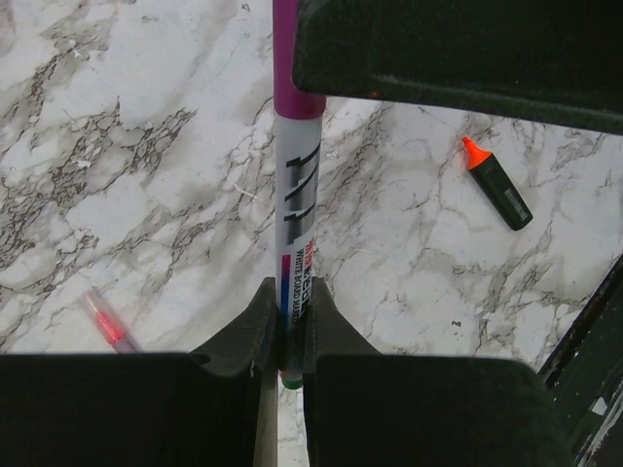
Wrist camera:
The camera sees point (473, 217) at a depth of 35 cm.
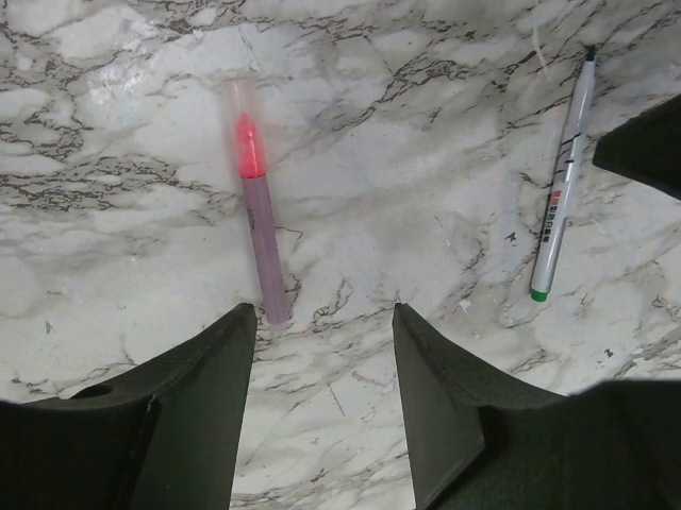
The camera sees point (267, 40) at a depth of 17 cm.
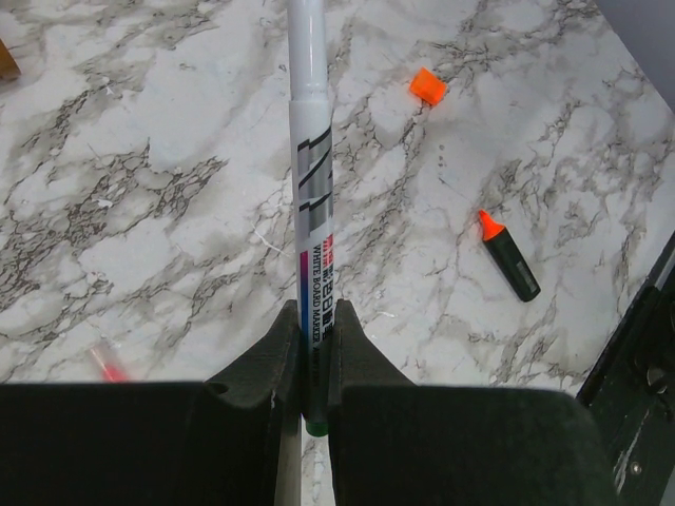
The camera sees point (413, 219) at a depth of 38 cm.
